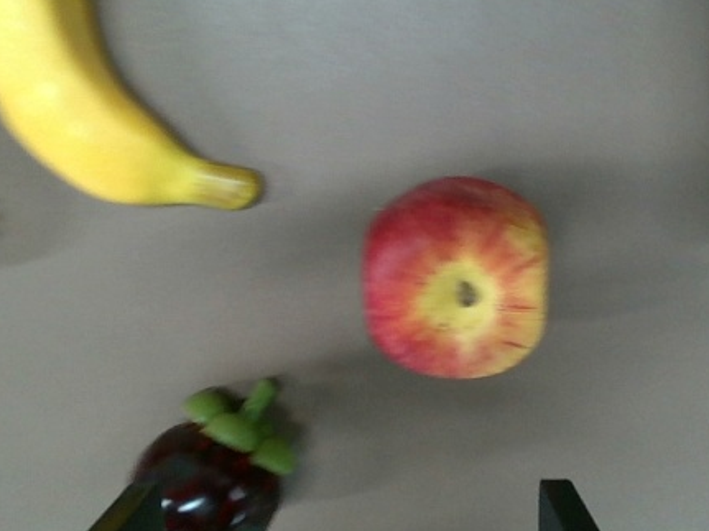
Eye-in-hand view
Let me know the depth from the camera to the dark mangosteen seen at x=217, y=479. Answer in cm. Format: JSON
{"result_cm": 25.2}
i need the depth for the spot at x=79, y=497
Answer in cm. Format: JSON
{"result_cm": 32.0}
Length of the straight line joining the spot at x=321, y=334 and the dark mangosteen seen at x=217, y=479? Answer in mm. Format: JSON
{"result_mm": 71}
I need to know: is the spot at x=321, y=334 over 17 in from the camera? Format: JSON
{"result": false}
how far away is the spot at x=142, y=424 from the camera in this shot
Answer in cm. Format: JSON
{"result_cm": 30.3}
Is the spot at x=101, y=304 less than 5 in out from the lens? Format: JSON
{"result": false}
